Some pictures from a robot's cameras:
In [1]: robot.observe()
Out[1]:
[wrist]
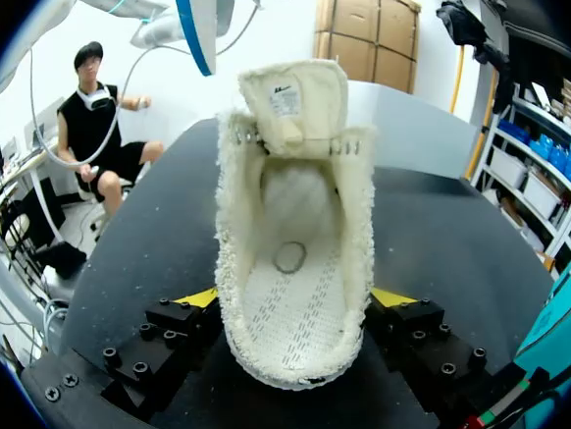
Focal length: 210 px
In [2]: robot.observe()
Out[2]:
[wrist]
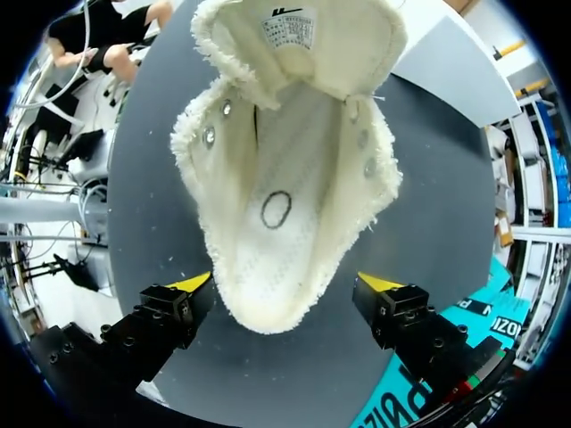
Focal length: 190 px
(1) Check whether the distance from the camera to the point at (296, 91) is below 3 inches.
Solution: No.
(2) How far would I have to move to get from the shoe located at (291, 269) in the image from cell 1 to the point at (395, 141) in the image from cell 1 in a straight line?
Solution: 12.1 inches.
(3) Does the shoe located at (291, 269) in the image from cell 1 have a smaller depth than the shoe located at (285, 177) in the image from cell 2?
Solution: Yes.
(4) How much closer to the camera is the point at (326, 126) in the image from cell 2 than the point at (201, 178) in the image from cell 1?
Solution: 3.5 inches.
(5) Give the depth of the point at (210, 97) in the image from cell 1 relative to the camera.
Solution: 49.0 inches.
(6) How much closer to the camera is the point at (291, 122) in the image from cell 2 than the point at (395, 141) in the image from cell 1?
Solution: 5.8 inches.
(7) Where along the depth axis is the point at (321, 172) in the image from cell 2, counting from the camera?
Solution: 6.2 inches.
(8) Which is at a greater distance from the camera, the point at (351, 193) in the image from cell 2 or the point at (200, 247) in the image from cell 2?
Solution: The point at (200, 247) in the image from cell 2.
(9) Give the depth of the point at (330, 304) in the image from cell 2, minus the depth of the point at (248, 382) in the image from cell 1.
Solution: 3.3 inches.
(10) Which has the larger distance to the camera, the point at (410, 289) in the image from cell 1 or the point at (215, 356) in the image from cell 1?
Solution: The point at (410, 289) in the image from cell 1.
